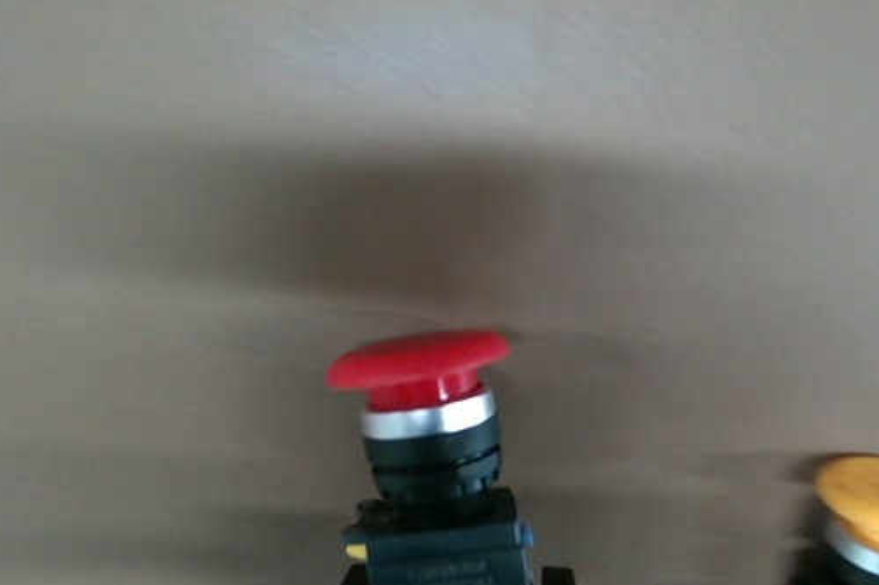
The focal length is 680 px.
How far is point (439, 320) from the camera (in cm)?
16.4
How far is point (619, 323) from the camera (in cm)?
16.7
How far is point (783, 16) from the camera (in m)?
0.15
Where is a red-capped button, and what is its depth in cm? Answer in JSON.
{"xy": [422, 369], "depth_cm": 13.7}
